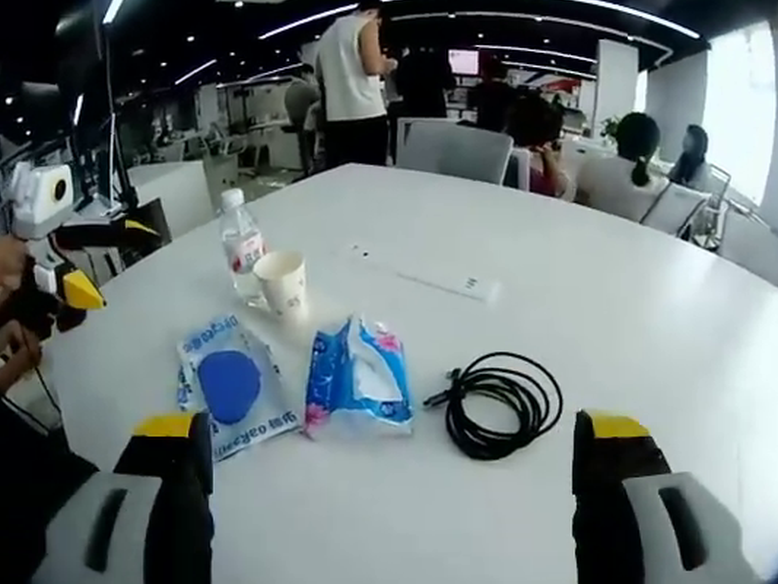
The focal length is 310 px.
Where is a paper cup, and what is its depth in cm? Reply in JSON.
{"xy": [273, 279], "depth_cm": 37.3}
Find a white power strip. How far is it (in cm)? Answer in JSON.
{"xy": [444, 279], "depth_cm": 50.8}
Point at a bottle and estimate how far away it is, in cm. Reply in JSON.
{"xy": [244, 244], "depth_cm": 39.3}
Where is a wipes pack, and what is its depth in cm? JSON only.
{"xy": [228, 378], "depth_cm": 32.8}
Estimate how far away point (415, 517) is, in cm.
20.8
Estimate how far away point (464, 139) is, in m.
1.048
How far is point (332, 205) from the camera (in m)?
0.817
